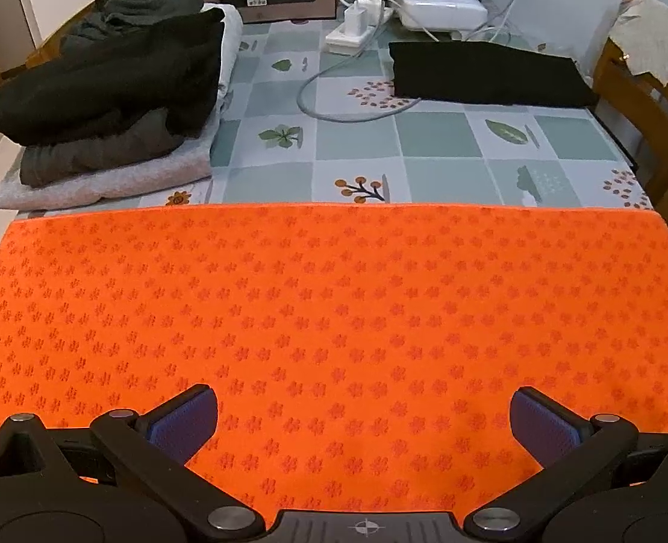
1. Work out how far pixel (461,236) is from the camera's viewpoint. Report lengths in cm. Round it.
42 cm
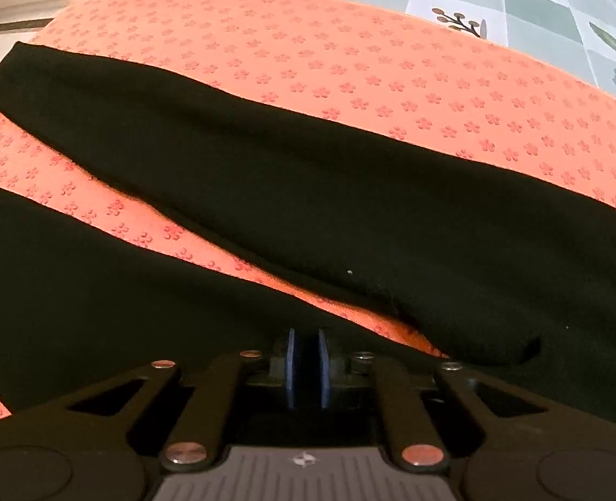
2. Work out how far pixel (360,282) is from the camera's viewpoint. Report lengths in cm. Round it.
19 cm
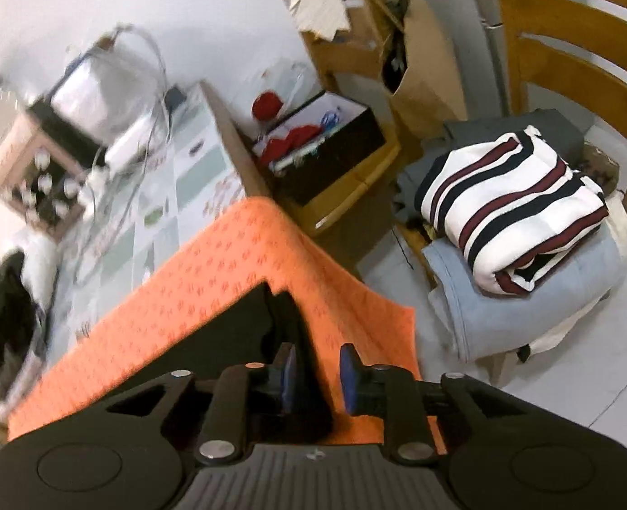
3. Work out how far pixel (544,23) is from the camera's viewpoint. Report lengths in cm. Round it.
39 cm
